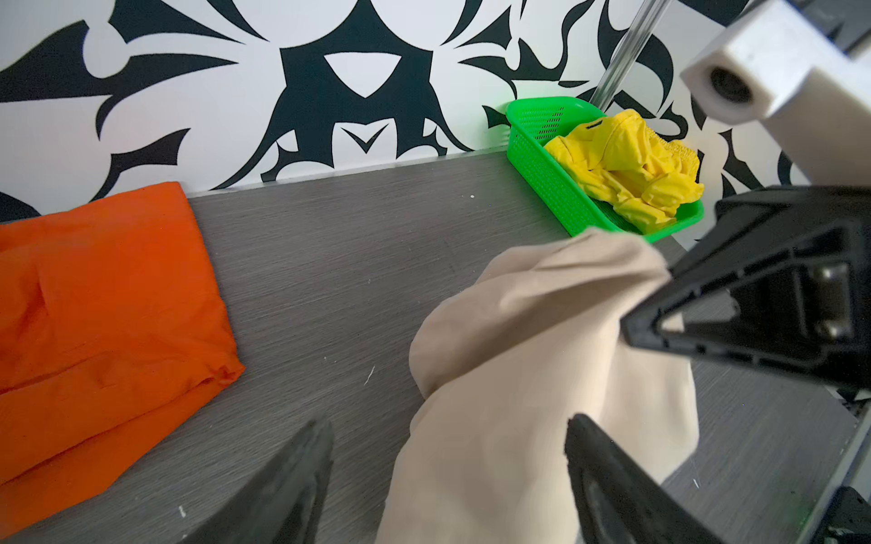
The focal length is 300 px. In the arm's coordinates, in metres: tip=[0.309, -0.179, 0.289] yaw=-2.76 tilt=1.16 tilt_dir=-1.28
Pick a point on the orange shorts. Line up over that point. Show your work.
Orange shorts: at (94, 306)
Going straight down, the gripper lands at: (388, 501)
Error right in the image ≈ -0.327 m
Error up in the image ≈ 0.154 m
Image right, in the arm's axes = (cos(yaw), sin(yaw)) = (cos(-2.76), sin(-2.76)) = (-0.928, -0.372)
Image up, in the arm's axes = (-sin(yaw), cos(yaw)) = (0.372, -0.928)
Move = error right × image right + error up × image up = -0.327 × (-0.928, -0.372) + 0.154 × (0.372, -0.928) = (0.361, -0.021) m
Goal = tip + move = (0.309, -0.179) + (0.361, -0.021) = (0.670, -0.200) m
Length of the move = √(0.361² + (-0.021)²) = 0.362 m
Lined up already (within 0.02 m)? 0.362 ≥ 0.02, so no
